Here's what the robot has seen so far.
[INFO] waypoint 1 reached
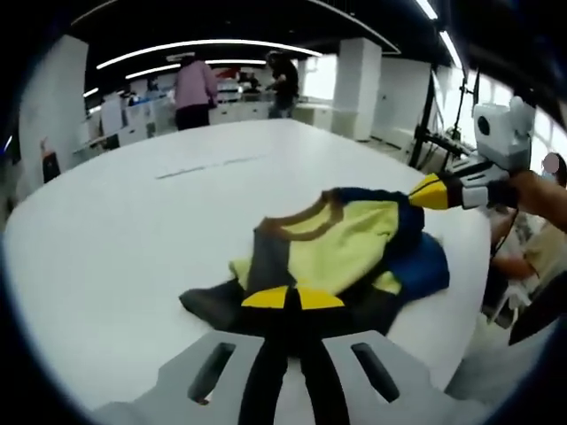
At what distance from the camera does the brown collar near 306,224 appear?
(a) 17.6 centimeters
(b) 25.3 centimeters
b
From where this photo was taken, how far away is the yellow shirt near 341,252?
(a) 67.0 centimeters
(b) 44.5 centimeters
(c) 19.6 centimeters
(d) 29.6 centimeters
c
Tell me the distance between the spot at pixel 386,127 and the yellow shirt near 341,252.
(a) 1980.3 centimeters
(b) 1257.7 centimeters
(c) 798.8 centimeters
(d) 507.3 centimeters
d
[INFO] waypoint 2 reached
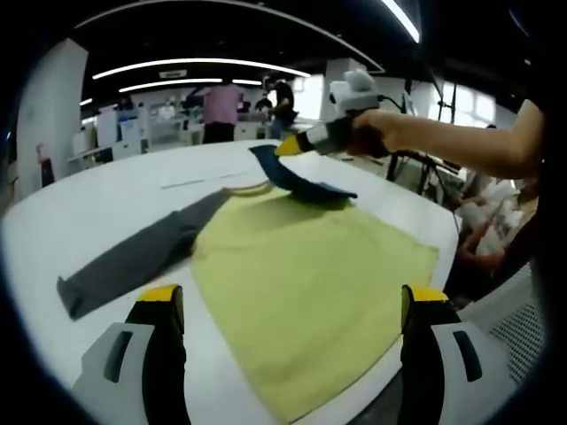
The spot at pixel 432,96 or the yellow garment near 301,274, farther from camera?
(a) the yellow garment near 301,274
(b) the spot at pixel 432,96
b
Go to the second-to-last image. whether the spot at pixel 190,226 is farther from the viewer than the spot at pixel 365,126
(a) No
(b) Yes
a
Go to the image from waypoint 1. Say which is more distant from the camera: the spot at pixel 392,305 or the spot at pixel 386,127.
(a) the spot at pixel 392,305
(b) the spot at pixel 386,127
b
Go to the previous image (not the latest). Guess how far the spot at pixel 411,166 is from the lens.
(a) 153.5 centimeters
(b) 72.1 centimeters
b
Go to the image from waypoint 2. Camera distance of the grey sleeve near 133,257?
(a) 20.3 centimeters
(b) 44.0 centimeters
a
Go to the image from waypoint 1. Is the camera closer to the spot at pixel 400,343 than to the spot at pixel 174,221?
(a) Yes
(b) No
a
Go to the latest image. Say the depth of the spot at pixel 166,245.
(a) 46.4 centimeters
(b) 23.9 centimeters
b
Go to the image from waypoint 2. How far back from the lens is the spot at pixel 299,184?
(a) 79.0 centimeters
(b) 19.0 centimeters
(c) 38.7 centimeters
c
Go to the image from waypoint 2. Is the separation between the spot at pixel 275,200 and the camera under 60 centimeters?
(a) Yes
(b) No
a
